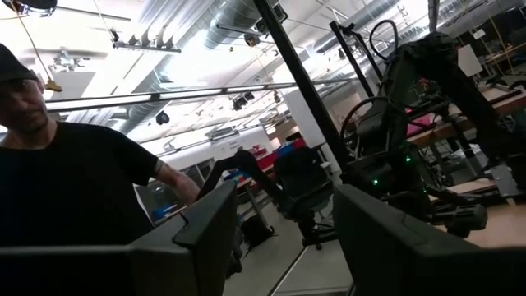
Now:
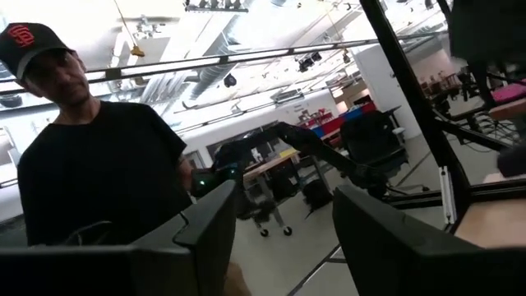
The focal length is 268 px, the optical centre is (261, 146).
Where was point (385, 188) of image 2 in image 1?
[314, 222]
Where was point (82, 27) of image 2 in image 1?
out of view
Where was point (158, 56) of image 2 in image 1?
[79, 91]
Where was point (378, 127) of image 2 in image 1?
[308, 161]
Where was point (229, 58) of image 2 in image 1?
[161, 96]
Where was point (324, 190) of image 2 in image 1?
[261, 226]
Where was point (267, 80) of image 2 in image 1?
[202, 117]
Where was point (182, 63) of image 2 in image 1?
[108, 100]
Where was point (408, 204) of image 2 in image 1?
[334, 235]
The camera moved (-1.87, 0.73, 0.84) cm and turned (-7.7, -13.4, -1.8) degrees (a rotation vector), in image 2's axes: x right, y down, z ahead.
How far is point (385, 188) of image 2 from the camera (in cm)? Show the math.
Match in image 1: (314, 222)
Lens distortion: small
Corrected for the turn = (314, 222) rotated by (7.7, 13.4, 1.8) degrees = (379, 191)
Shift in x = 379 − 385 = -6 px, too small to triangulate
Estimated depth ≈ 89.5 cm
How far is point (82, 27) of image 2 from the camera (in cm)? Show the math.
Match in image 1: out of view, so can't triangulate
Estimated depth ≈ 273.5 cm
